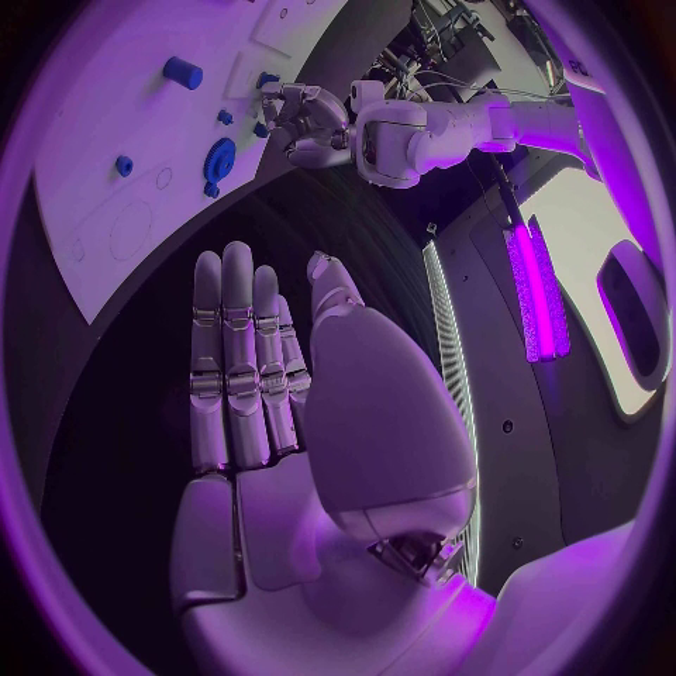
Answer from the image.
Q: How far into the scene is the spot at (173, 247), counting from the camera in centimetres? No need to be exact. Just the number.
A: 25
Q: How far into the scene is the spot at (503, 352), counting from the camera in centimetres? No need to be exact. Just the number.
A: 110
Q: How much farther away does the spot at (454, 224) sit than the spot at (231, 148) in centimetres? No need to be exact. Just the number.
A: 213
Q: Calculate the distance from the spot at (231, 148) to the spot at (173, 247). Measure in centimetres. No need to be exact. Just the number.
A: 17
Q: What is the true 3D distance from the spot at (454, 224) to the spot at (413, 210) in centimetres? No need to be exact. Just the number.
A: 67
